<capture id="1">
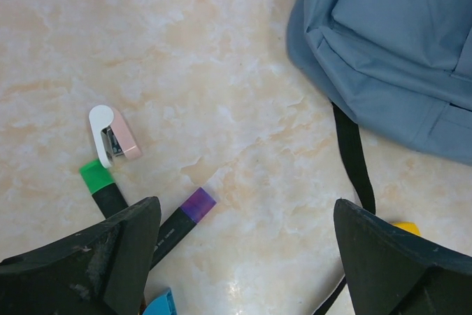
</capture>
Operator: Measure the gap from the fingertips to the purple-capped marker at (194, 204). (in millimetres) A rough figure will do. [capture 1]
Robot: 185 millimeters
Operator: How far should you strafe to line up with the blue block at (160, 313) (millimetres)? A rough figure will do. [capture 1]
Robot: 82 millimeters left
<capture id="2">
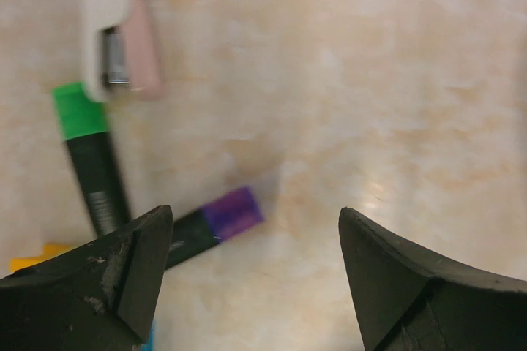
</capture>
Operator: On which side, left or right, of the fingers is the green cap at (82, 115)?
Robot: left
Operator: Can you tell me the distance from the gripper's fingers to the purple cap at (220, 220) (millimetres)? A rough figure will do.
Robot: 50 millimeters
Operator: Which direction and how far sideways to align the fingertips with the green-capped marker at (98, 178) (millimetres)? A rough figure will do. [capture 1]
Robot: 155 millimeters left
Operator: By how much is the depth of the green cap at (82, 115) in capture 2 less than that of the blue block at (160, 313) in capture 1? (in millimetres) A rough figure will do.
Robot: 103 millimeters
